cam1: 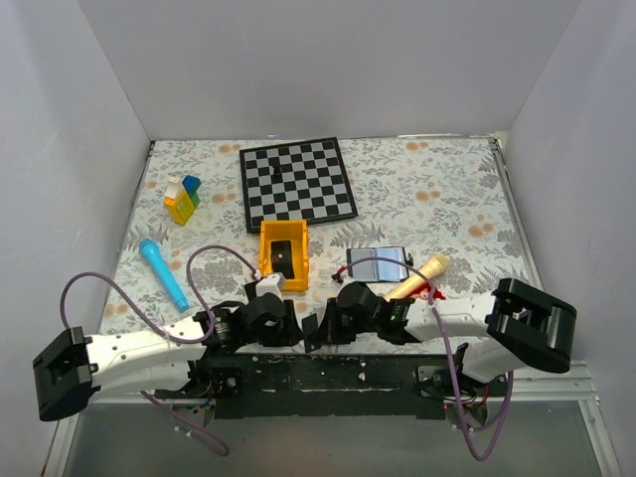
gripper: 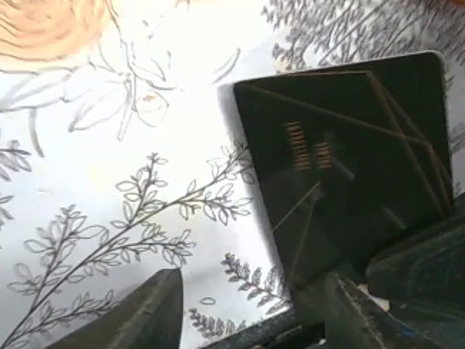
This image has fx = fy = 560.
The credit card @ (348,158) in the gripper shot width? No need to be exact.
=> 0.06 m
